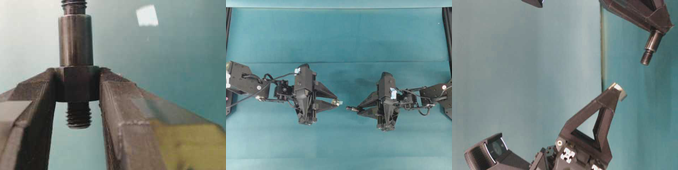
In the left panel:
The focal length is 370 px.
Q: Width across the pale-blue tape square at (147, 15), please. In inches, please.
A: 0.5in
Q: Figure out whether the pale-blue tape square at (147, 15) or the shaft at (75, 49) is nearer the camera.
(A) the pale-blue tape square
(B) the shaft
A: B
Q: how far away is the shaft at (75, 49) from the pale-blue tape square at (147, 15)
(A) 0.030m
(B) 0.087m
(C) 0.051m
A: B
